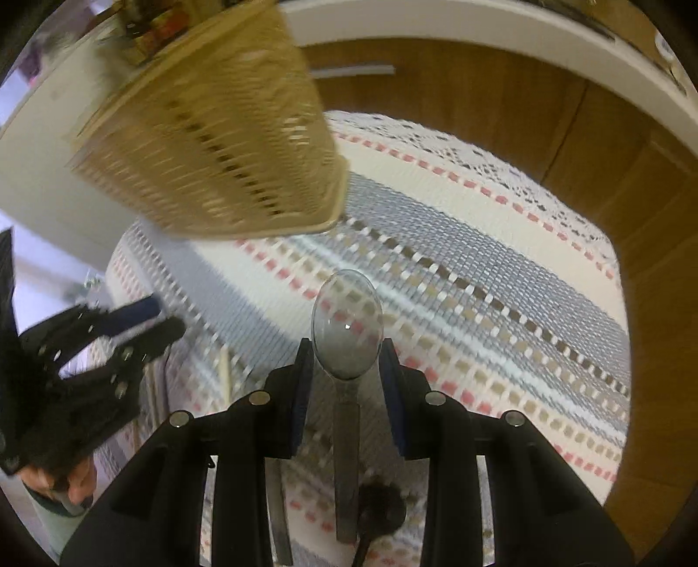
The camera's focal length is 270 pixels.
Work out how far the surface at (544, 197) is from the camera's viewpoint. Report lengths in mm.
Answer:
Depth: 157 mm.
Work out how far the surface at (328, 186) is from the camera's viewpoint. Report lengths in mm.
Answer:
Depth: 171 mm.
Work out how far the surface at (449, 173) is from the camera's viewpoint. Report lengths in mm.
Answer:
Depth: 180 mm.
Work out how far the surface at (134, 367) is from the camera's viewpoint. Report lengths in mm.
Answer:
Depth: 104 mm.
